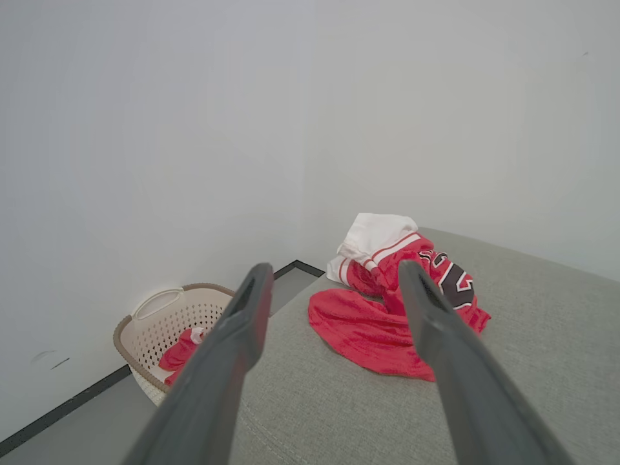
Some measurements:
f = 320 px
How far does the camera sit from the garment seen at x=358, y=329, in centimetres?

That's 31.2 cm.

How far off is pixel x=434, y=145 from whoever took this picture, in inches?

27.0 in.

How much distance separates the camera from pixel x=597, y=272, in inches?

Around 22.9 in.

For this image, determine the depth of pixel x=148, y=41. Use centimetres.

About 51.0 cm.

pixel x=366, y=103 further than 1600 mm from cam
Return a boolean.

false

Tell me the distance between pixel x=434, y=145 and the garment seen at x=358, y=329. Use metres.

Roughly 0.526 m in a straight line.

